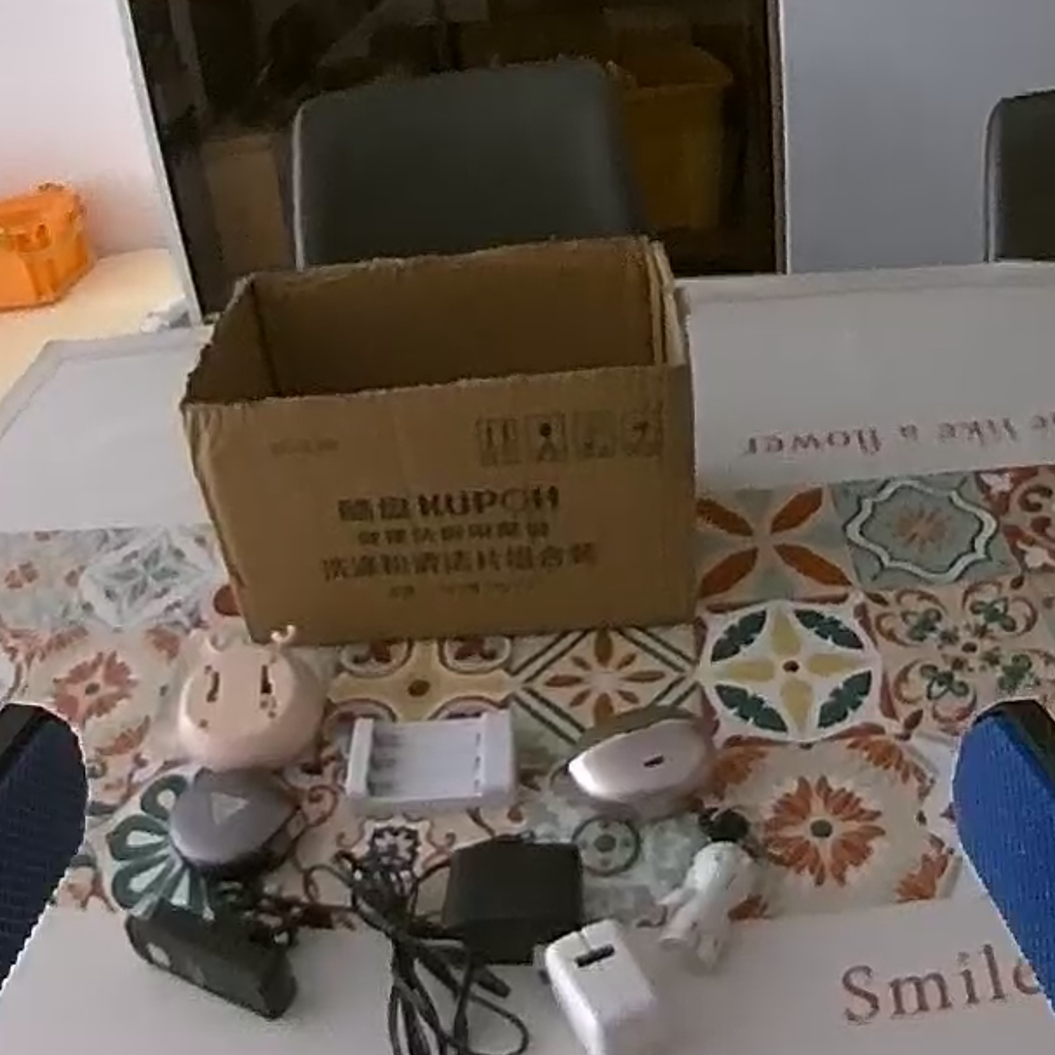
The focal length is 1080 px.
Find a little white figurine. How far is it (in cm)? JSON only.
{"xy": [700, 904], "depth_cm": 37.1}
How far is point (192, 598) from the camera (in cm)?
60.1
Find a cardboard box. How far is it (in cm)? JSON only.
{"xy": [420, 441], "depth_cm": 47.5}
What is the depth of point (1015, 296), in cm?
80.8
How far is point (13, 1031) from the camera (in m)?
0.35
